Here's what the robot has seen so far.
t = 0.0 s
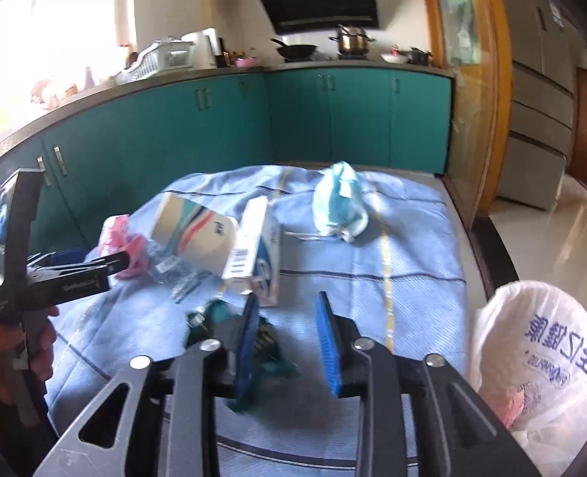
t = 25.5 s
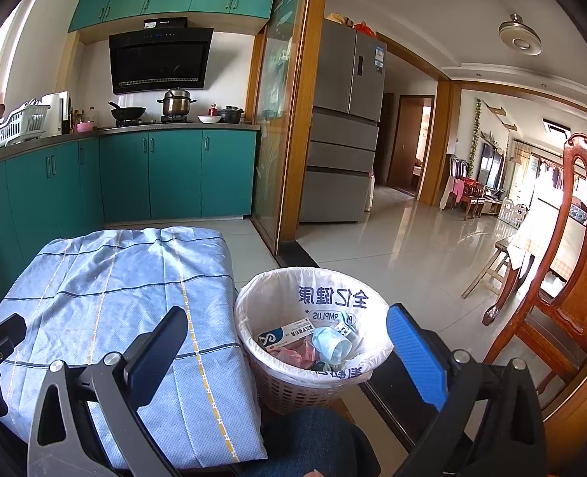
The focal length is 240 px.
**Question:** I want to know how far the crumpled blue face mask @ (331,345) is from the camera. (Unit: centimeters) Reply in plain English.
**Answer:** 41.2 centimetres from the camera.

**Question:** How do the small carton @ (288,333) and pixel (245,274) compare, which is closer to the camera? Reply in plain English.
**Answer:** The small carton @ (288,333) is closer to the camera.

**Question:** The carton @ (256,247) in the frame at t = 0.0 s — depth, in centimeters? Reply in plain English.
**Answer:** About 20.7 centimetres from the camera.

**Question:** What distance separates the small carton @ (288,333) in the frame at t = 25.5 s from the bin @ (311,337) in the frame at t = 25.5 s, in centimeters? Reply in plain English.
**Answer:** Just about 5.1 centimetres.

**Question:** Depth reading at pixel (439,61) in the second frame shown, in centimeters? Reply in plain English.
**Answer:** About 242.0 centimetres from the camera.

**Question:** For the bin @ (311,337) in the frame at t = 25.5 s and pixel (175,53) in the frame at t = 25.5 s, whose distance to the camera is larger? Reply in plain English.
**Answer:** pixel (175,53) in the frame at t = 25.5 s

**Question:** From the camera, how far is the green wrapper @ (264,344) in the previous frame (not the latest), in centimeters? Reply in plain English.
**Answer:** Its depth is about 14.1 centimetres.

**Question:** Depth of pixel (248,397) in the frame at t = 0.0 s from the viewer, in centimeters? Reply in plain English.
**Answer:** 13.7 centimetres.

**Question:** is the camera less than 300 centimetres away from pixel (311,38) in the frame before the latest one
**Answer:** Yep

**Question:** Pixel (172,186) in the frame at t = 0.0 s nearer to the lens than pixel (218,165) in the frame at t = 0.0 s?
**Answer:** Yep

